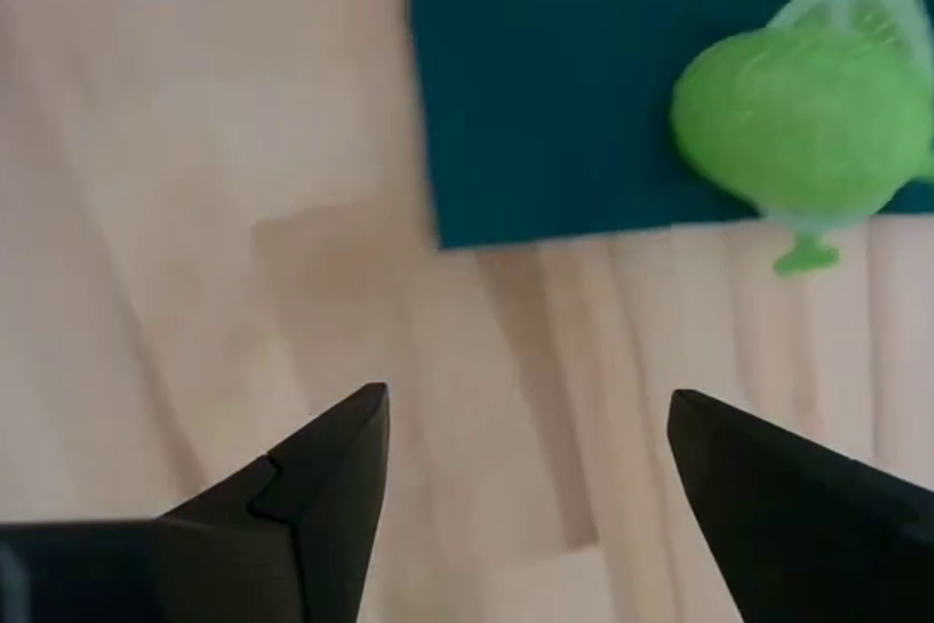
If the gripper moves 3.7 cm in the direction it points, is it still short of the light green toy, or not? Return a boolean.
true
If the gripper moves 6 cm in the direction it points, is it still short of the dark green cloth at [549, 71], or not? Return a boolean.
true
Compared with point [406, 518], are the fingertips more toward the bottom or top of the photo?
top
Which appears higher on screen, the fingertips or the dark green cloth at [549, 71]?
the dark green cloth at [549, 71]
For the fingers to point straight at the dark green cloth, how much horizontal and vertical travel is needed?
1.3 cm to the right and 6.5 cm up
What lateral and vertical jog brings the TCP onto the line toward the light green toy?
7.9 cm to the right and 5.2 cm up
